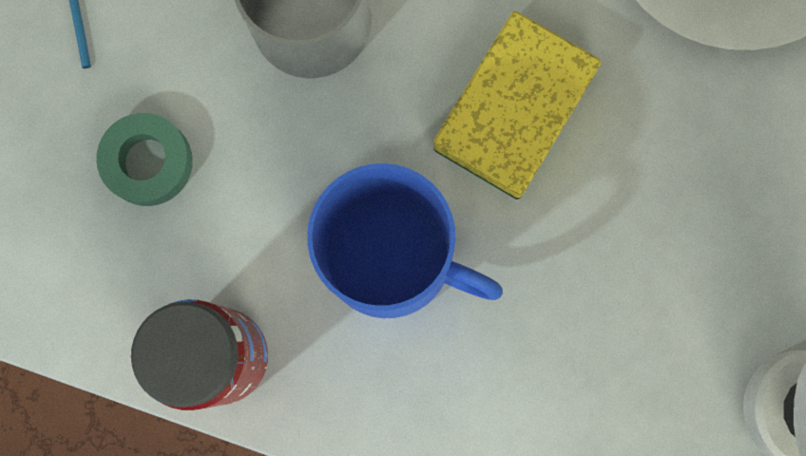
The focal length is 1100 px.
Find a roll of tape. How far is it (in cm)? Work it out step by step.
Location: (120, 148)
Endpoints: (110, 126), (177, 193)
Apparent span = sqrt((177 - 110)^2 + (193 - 126)^2) = 95 px
Physical span: about 6.5 cm
Distance = focal length * physical span / apparent span = 1100 * 6.5 / 95 = 75.3 cm
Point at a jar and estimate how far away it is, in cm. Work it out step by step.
Location: (198, 355)
Endpoints: (199, 300), (199, 408)
Apparent span = 408 - 300 = 108 px
Physical span: about 6.1 cm
Distance = focal length * physical span / apparent span = 1100 * 6.1 / 108 = 62.1 cm
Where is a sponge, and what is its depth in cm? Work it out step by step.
Location: (516, 104)
Endpoints: (474, 174), (557, 34)
Apparent span = sqrt((557 - 474)^2 + (174 - 34)^2) = 163 px
Physical span: about 11.0 cm
Distance = focal length * physical span / apparent span = 1100 * 11.0 / 163 = 74.2 cm
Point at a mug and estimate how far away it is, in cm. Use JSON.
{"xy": [388, 242], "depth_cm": 75.1}
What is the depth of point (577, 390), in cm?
74.0
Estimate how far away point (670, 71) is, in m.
0.766
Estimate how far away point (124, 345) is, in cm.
75.0
